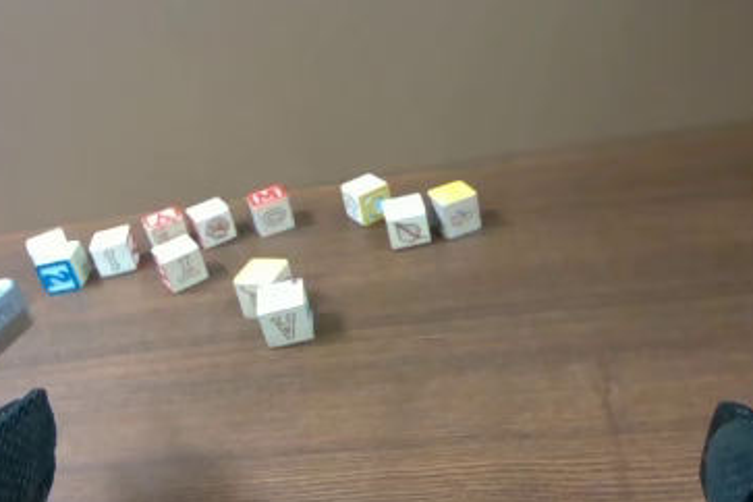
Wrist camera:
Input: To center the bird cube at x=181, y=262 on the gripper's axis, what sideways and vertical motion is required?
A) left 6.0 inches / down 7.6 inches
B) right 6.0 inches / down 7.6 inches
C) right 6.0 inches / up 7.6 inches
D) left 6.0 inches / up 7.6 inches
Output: A)
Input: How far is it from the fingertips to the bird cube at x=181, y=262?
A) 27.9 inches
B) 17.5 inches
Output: B)
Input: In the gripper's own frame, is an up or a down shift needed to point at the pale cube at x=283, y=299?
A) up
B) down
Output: B)
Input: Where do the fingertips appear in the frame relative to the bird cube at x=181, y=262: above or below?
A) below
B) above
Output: A)
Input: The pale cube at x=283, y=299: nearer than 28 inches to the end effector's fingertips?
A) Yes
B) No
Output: A)
